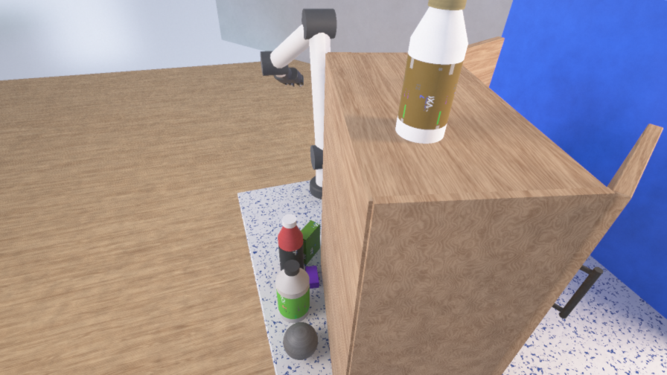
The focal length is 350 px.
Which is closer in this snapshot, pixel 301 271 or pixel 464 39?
pixel 464 39

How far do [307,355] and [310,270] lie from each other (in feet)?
0.681

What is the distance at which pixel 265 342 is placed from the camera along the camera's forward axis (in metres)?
1.645

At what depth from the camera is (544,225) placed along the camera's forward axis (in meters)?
0.301

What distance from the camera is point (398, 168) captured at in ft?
0.998

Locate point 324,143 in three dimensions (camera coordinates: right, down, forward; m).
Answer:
(-0.017, -0.081, 0.637)

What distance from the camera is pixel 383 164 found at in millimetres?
308

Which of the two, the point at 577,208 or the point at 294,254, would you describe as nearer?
the point at 577,208

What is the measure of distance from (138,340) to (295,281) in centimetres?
138.9

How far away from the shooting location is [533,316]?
0.400 meters

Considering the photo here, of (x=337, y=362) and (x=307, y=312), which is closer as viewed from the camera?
(x=337, y=362)

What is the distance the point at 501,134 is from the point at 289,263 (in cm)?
45.1

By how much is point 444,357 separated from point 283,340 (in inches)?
12.73

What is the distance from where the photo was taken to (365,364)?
427mm

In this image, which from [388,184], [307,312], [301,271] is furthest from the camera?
[307,312]

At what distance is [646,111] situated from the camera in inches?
28.96

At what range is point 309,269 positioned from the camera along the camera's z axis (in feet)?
2.667

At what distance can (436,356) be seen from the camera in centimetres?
43.5

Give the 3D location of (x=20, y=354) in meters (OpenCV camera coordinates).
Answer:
(-1.405, 0.750, 1.559)

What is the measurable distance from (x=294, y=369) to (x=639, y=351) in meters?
0.700

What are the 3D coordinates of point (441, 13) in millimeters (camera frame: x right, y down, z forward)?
(87, -141, 280)

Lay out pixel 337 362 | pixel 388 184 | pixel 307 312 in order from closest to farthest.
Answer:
pixel 388 184 → pixel 337 362 → pixel 307 312

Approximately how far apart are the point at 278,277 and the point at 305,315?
0.115 metres
